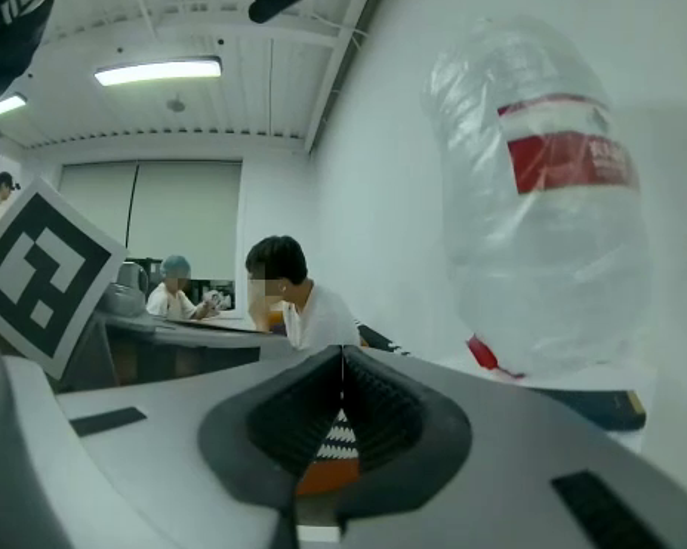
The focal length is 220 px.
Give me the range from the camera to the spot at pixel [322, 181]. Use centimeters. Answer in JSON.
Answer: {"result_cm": 240.4}
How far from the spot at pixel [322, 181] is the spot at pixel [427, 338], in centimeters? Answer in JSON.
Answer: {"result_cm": 216.0}
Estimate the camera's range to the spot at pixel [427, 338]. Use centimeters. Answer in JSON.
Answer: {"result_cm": 76.7}
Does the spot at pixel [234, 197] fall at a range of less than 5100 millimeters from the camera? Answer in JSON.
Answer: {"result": true}
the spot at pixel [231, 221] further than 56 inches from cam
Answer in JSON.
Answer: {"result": true}
